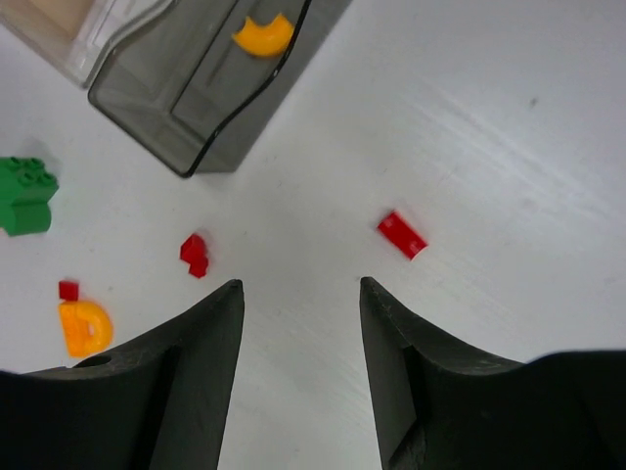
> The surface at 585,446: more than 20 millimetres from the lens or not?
Yes
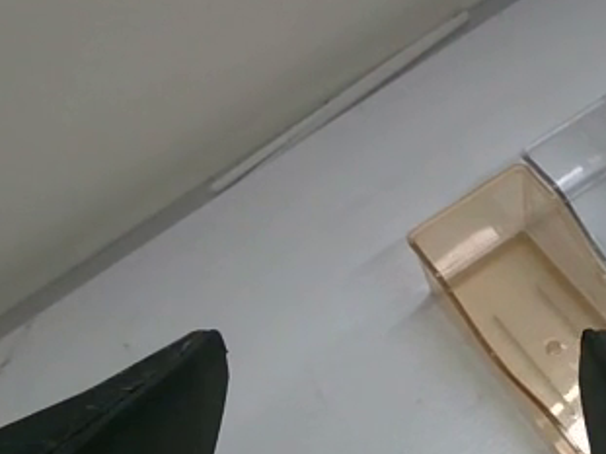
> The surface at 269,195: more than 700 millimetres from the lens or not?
No
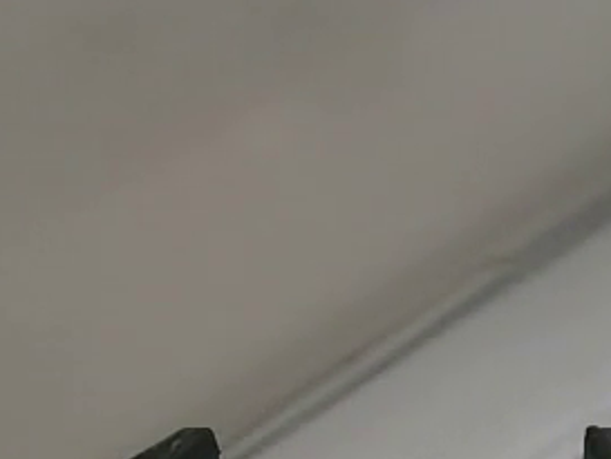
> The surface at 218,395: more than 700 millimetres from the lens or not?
No
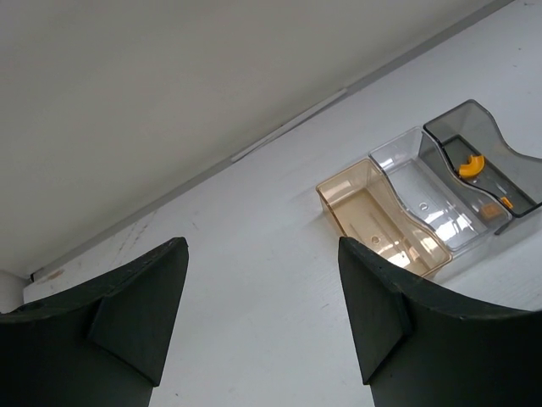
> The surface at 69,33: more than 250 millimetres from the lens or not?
Yes
